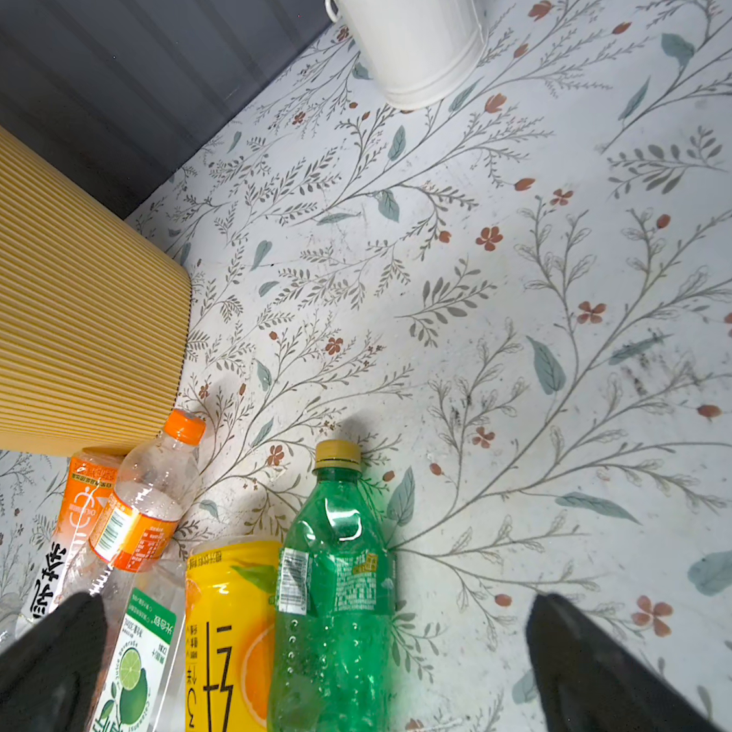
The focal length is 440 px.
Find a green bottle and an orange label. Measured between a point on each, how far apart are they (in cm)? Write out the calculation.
Green bottle: pixel (333, 597), depth ≈ 24.3 cm
Orange label: pixel (134, 535), depth ≈ 32.4 cm
Difference across the image ≈ 14.5 cm
Depth difference = 32.4 − 24.3 = 8.1 cm
Distance = √(difference across the image² + depth difference²) = √(14.5² + 8.1²) = 16.6 cm
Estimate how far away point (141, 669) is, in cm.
29.3
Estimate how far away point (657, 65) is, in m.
0.262
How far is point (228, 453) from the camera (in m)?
0.362
